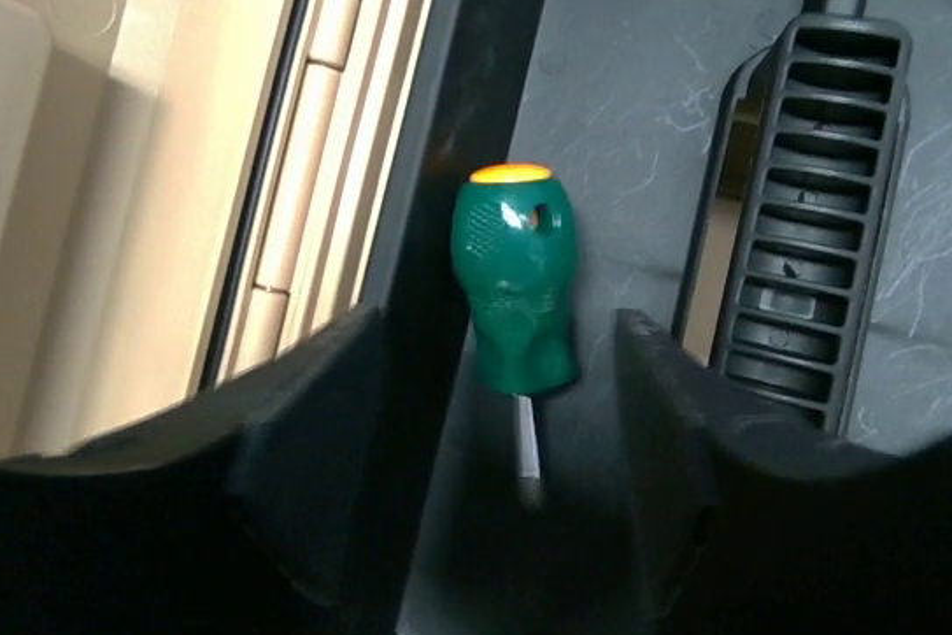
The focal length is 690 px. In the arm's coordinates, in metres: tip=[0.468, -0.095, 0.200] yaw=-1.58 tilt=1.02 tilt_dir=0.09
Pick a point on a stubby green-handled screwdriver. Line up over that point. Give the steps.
Stubby green-handled screwdriver: at (516, 225)
Where the gripper would land: (522, 325)
Error right in the picture ≈ -0.001 m
Error up in the picture ≈ 0.025 m
Picture right, in the arm's axes = (cos(yaw), sin(yaw)) = (cos(-1.58), sin(-1.58)) = (-0.009, -1.000)
Picture up, in the arm's axes = (-sin(yaw), cos(yaw)) = (1.000, -0.009)
Move = error right * picture right + error up * picture up = -0.001 * (-0.009, -1.000) + 0.025 * (1.000, -0.009) = (0.025, 0.001) m
Goal = tip + move = (0.468, -0.095) + (0.025, 0.001) = (0.493, -0.094) m
Length of the move = sqrt(0.025^2 + 0.001^2) = 0.025 m
Lined up before moving (within 0.02 m)? 0.025 >= 0.02, so no
